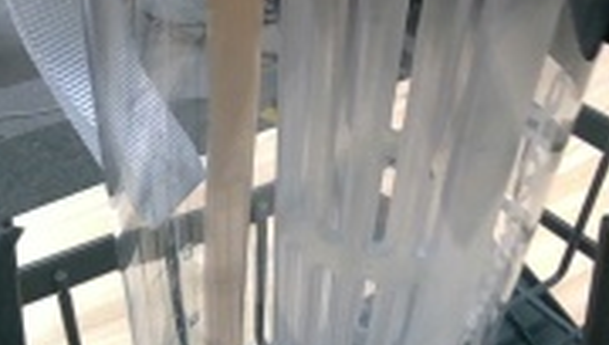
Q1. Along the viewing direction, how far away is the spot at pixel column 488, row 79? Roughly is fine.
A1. Relative to the camera, the spot at pixel column 488, row 79 sits at a depth of 3 in.

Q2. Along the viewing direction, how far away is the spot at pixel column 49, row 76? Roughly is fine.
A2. Relative to the camera, the spot at pixel column 49, row 76 sits at a depth of 6 in.

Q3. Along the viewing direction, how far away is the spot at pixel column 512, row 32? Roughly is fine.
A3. Relative to the camera, the spot at pixel column 512, row 32 sits at a depth of 3 in.

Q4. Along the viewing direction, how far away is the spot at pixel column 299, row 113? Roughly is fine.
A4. Relative to the camera, the spot at pixel column 299, row 113 sits at a depth of 3 in.

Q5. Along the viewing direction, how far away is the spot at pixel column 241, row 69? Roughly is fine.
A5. Relative to the camera, the spot at pixel column 241, row 69 sits at a depth of 3 in.

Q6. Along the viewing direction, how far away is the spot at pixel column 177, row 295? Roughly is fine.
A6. Relative to the camera, the spot at pixel column 177, row 295 sits at a depth of 4 in.

